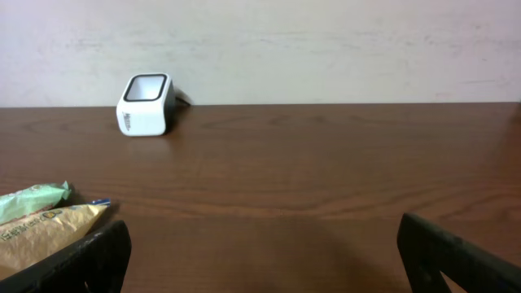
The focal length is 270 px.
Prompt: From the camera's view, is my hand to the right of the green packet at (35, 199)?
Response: Yes.

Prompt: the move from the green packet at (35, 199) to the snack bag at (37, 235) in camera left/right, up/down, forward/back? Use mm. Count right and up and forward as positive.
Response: 46, -23, -53

